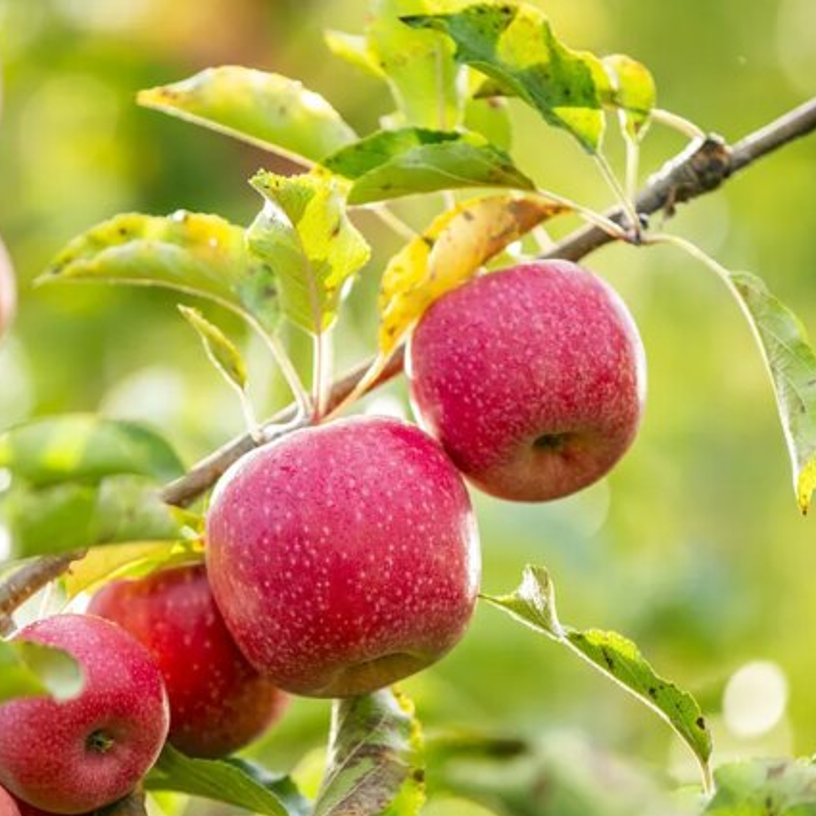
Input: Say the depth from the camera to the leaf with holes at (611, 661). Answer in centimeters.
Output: 82.9 centimeters
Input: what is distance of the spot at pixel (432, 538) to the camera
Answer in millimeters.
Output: 846 millimeters
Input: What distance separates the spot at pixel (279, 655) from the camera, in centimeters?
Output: 85.3 centimeters
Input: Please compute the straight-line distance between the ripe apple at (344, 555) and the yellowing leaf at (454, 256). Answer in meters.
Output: 0.100 meters
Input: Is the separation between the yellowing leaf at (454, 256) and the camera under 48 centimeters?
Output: no
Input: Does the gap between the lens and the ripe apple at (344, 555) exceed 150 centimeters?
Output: no
